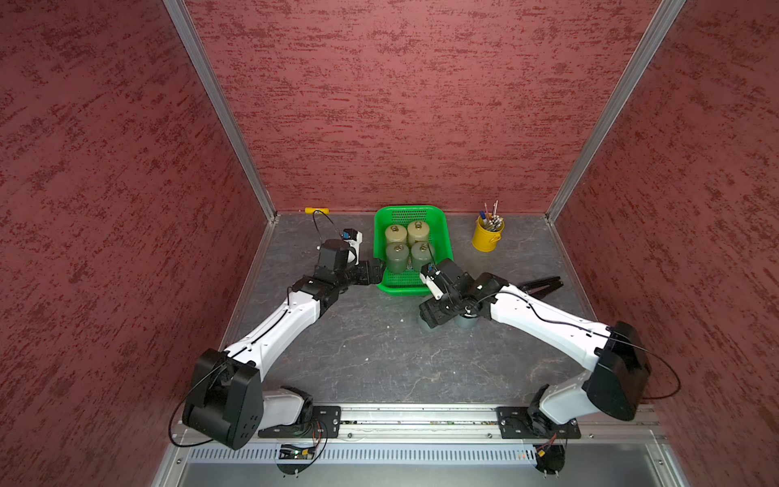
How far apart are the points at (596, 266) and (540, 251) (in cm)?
18.6
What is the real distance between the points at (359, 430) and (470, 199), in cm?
89.9
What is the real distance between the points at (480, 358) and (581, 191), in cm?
72.1
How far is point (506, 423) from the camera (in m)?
0.752
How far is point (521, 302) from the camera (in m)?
0.527
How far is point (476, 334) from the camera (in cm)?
91.2
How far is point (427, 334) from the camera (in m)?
0.910
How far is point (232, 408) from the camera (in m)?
0.408
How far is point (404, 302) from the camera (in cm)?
97.6
